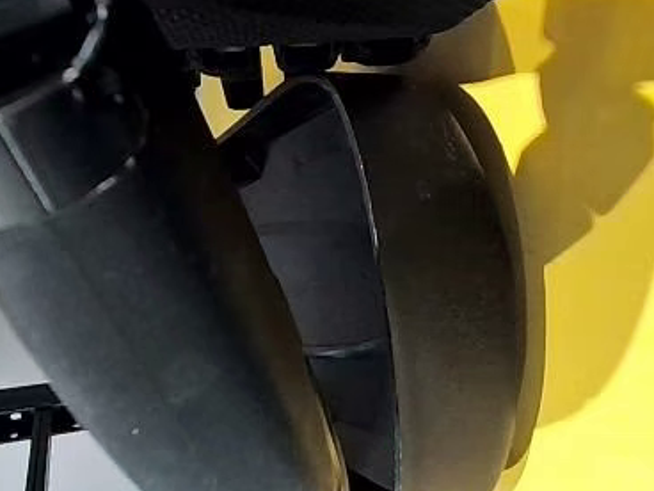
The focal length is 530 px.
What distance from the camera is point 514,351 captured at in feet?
0.446

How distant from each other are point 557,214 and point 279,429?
8.3 centimetres

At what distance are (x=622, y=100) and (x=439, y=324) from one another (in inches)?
2.25

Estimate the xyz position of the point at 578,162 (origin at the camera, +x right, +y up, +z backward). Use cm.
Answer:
(5.1, 1.7, -11.7)

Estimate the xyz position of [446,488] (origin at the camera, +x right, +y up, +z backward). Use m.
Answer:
(0.028, -0.059, -0.136)

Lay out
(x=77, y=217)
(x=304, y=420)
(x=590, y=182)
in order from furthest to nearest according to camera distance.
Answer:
(x=590, y=182) → (x=304, y=420) → (x=77, y=217)

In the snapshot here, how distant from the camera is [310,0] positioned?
61 millimetres

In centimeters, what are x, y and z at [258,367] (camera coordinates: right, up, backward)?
(-0.8, -1.5, -6.4)

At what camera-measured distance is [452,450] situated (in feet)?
0.437

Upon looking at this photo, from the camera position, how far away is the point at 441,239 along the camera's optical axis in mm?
128

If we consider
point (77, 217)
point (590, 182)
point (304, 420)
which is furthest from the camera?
point (590, 182)

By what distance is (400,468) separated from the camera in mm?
130

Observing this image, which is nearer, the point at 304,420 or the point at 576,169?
the point at 304,420

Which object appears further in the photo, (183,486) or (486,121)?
(486,121)

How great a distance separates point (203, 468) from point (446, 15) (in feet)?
0.213

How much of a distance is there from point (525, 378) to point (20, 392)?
0.575 m

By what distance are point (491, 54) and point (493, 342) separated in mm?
68

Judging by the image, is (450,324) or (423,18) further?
(450,324)

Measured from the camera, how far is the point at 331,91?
5.25 inches

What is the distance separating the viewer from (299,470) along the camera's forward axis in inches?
2.91

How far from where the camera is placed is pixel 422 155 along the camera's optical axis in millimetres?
130

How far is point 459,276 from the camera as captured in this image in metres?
0.129

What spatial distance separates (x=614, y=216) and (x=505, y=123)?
0.109ft
